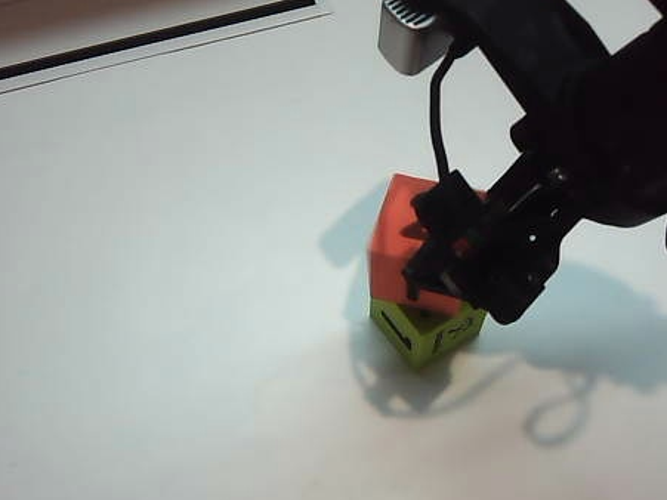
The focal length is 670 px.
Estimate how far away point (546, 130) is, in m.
0.257
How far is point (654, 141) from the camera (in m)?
0.233
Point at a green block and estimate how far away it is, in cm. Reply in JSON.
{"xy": [422, 335], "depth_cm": 37.5}
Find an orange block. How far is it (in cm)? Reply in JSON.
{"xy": [400, 237], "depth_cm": 34.4}
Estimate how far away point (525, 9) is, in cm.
25.5
